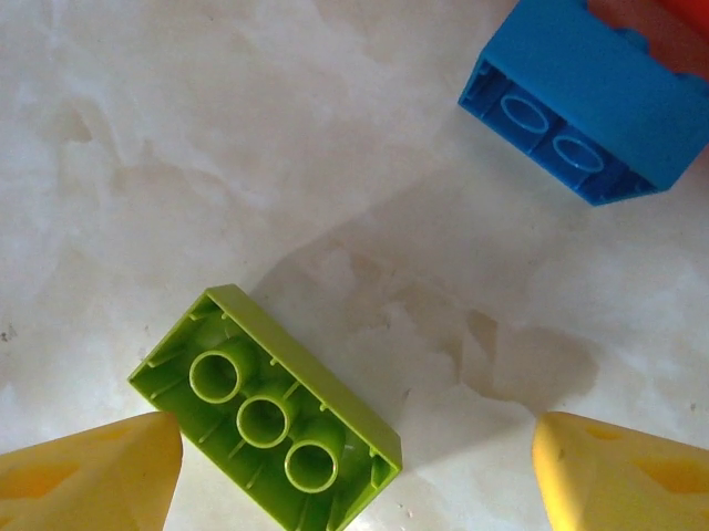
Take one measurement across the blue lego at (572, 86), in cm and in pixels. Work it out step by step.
True span ≈ 4.7 cm
Edge pixels: (497, 30), (684, 170)
Span in the image = √((684 - 497)² + (170 - 30)²) = 234 px
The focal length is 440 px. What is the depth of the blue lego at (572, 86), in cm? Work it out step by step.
Depth = focal length × true span / span in the image = 440 × 4.7 / 234 = 8.8 cm
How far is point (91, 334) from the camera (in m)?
0.13
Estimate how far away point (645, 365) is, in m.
0.12
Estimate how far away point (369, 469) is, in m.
0.12
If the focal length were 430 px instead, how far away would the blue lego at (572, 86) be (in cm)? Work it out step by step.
Depth = focal length × true span / span in the image = 430 × 4.7 / 234 = 8.6 cm
